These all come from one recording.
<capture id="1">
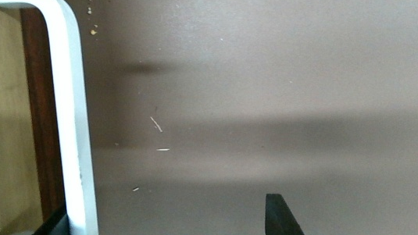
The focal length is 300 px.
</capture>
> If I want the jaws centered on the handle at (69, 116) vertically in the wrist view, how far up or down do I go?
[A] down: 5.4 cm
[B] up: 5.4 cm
[B]
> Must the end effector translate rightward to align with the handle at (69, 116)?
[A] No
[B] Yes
[A]
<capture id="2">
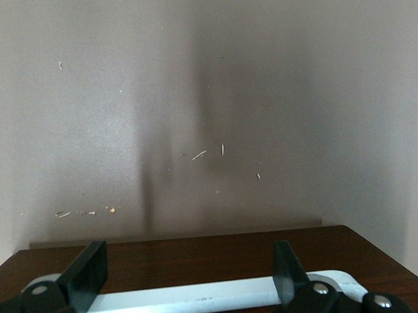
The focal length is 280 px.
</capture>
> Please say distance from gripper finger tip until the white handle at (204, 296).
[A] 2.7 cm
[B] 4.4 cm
[A]
